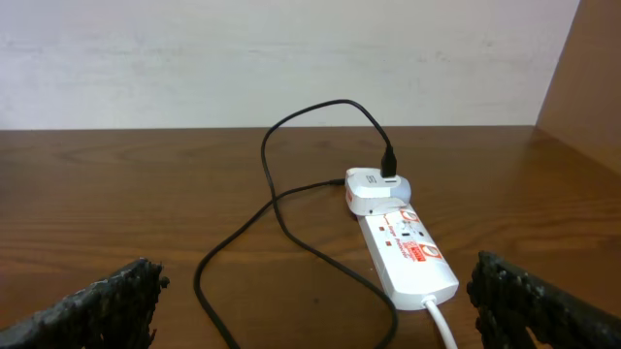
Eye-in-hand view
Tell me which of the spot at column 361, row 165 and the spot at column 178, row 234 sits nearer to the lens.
The spot at column 178, row 234
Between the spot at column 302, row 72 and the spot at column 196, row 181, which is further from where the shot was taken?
The spot at column 302, row 72
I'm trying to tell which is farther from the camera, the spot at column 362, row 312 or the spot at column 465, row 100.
The spot at column 465, row 100
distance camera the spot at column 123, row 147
52.8 cm
